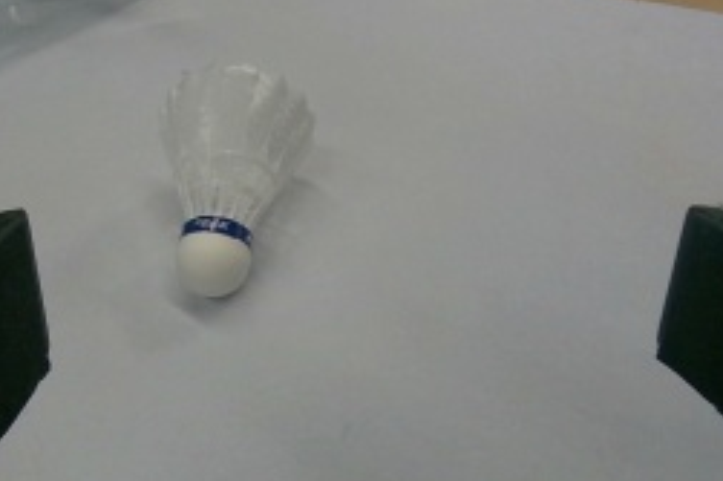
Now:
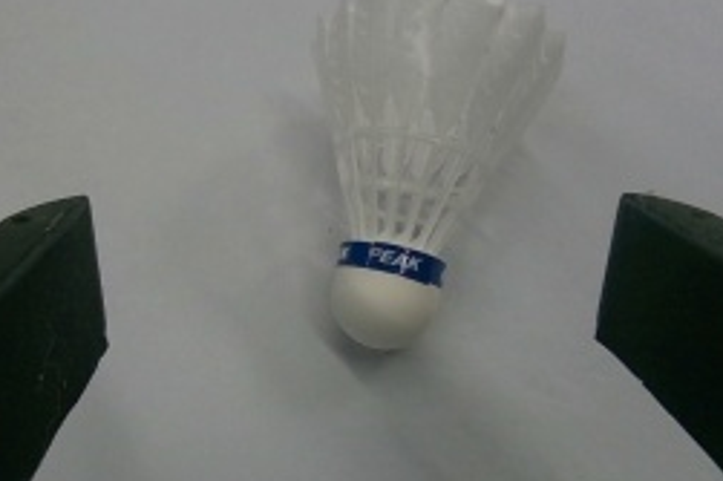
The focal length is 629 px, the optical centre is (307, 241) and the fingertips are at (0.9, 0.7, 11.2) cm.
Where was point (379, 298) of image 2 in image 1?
[203, 247]
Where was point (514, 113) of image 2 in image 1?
[278, 135]
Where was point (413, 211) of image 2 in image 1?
[222, 197]
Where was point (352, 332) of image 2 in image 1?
[195, 287]
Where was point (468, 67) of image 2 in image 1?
[242, 108]
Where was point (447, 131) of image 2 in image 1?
[235, 145]
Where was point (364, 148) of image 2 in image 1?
[188, 167]
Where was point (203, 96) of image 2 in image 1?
[91, 188]
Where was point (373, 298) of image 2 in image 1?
[198, 248]
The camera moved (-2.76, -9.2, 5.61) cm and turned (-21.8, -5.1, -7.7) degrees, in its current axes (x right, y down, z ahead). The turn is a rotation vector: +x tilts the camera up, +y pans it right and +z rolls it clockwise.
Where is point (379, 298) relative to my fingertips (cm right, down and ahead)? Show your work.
Same point in image 1: (203, 247)
Lens distortion: small
With the camera's turn undone = (203, 247) rotated by (21.8, 5.1, 7.7) degrees = (272, -13)
Disparity in y = -13 - 298 = -311 px
Pixels from centre = -13 - 241 = -254 px
Depth = (focal length · move down - pixels from centre · move ahead) / disparity = (629 · (-9.2) - (-254) · 5.61) / (-311) = (-5786.8 - (-1424.94)) / (-311) = -4361.86 / (-311) = 14.0 cm
Right of the camera = (x - centre x) · depth / focal length = (379 - 307) · 14.0 / 629 = 1.6 cm
Down from the camera = (y - centre y) · depth / focal length = (298 - 241) · 14.0 / 629 = 1.3 cm
From the fingertips = (right, down, depth) - fingertips = (1.6, 1.3, 14.0) - (0.9, 0.7, 11.2) = (0.7, 0.6, 2.8) cm
Between the fingers? no
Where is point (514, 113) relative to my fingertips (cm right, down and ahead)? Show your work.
Same point in image 1: (278, 135)
Lens distortion: small
With the camera's turn undone = (278, 135) rotated by (21.8, 5.1, 7.7) degrees = (369, -142)
Disparity in y = -142 - 113 = -255 px
Pixels from centre = -142 - 241 = -383 px
Depth = (focal length · move down - pixels from centre · move ahead) / disparity = (629 · (-9.2) - (-383) · 5.61) / (-255) = (-5786.8 - (-2148.63)) / (-255) = -3638.17 / (-255) = 14.3 cm
Right of the camera = (x - centre x) · depth / focal length = (514 - 307) · 14.3 / 629 = 4.7 cm
Down from the camera = (y - centre y) · depth / focal length = (113 - 241) · 14.3 / 629 = -2.9 cm
From the fingertips = (right, down, depth) - fingertips = (4.7, -2.9, 14.3) - (0.9, 0.7, 11.2) = (3.8, -3.6, 3.1) cm
Between the fingers? no
